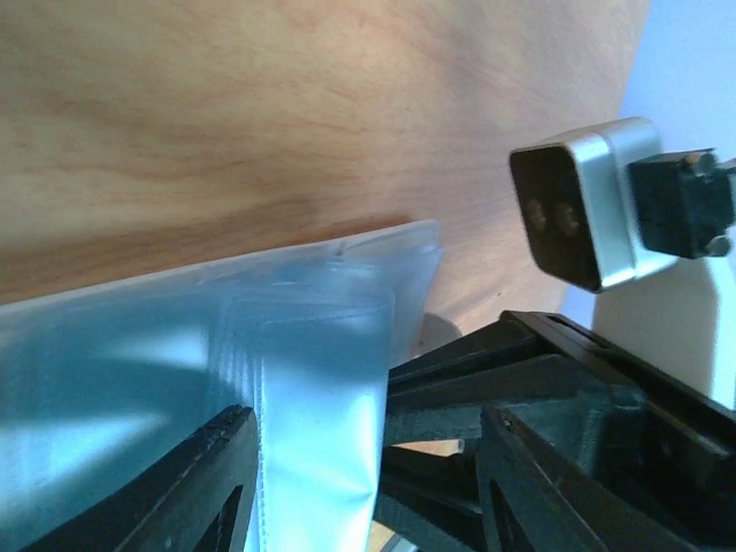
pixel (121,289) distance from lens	7.8 centimeters
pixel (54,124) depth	6.4 centimeters
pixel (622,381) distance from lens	11.0 centimeters
